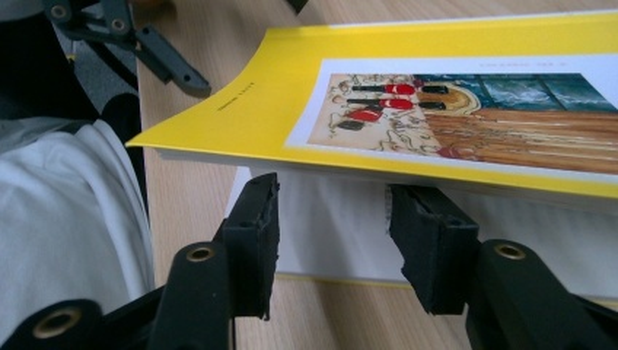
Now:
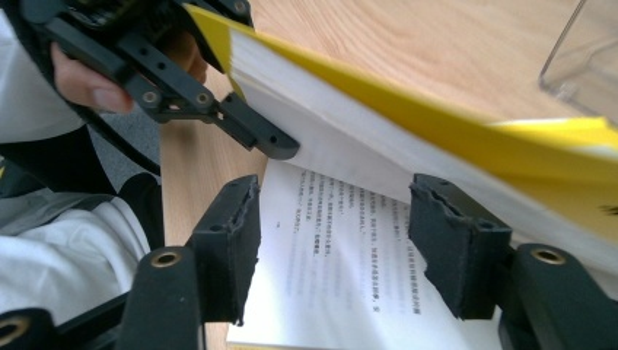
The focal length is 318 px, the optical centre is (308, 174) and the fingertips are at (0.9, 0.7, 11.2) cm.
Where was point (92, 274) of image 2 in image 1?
[68, 195]
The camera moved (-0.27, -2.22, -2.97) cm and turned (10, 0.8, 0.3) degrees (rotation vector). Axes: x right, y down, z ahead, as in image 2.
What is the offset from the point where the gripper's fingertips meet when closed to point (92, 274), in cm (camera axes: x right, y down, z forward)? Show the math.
Match in image 1: (68, 195)
Lens distortion: small
With the camera's turn undone = (68, 195) rotated by (-10, -0.8, -0.3) degrees = (54, 254)
Disparity in x = 54 - 92 = -38 px
Pixels from centre = 54 - 308 = -254 px
Depth = (focal length · move right - pixels from centre · move ahead) / disparity = (318 · (-0.27) - (-254) · (-2.97)) / (-38) = (-85.86 - 754.38) / (-38) = -840.24 / (-38) = 22.1 cm
Right of the camera ≈ -15.2 cm
Down from the camera ≈ 7.0 cm
From the fingertips = (right, down, depth) - fingertips = (-15.2, 7.0, 22.1) - (0.9, 0.7, 11.2) = (-16.1, 6.3, 10.9) cm
Between the fingers? no
